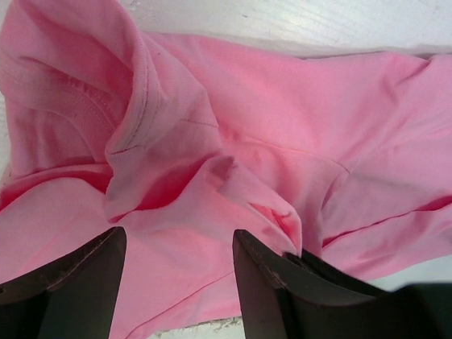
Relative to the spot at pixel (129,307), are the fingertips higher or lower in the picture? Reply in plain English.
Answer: In the picture, the fingertips appear higher than the spot at pixel (129,307).
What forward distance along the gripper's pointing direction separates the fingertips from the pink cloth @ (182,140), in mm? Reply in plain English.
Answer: Measured along the approach axis, the fingertips are short of the pink cloth @ (182,140) by 50 mm.
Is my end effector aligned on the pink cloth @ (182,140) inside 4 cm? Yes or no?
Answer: Yes
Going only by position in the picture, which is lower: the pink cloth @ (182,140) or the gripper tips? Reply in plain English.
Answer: The gripper tips are lower in the picture.
